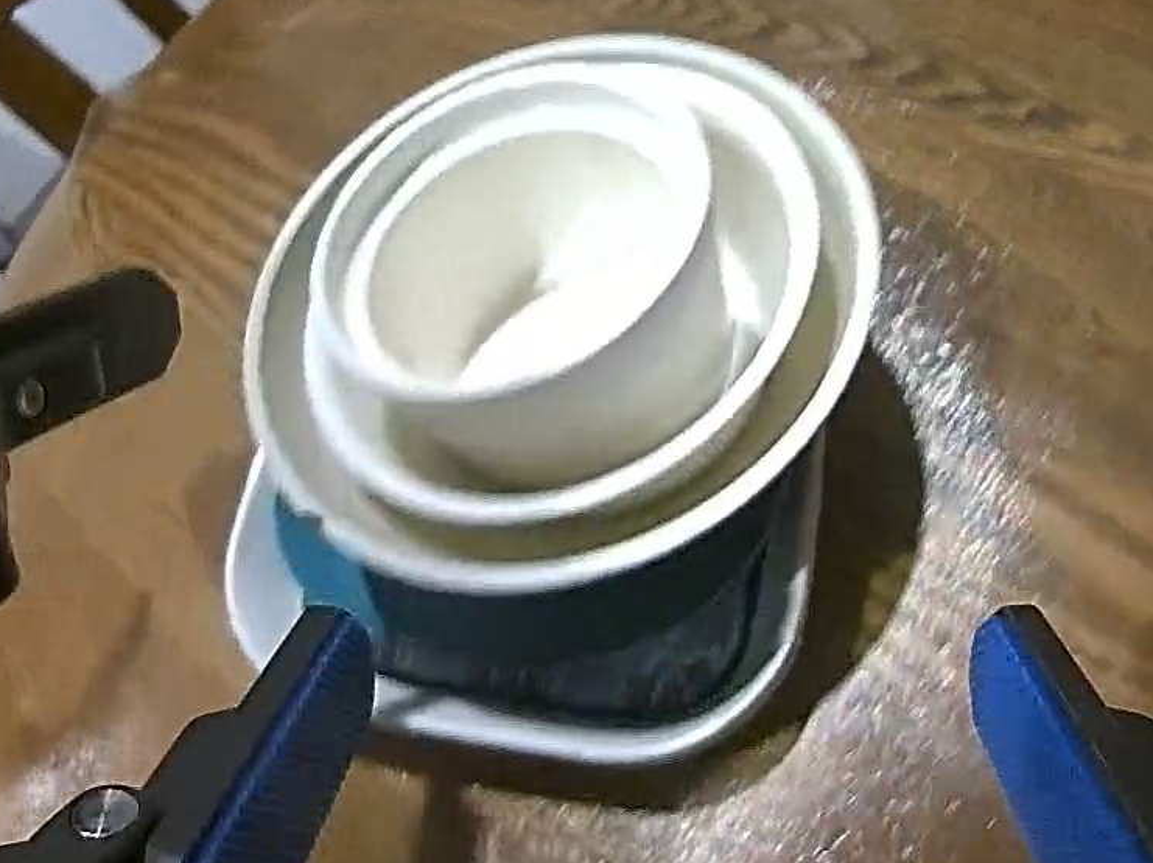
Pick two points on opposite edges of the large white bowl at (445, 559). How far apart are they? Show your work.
True span: about 14.0 cm
Edge pixels: (263, 454), (865, 171)
Span in pixels = sqrt((865 - 263)^2 + (454 - 171)^2) = 665 px
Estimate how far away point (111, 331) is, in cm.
13.0
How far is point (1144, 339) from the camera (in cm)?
23.8
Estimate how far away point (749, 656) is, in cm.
21.1
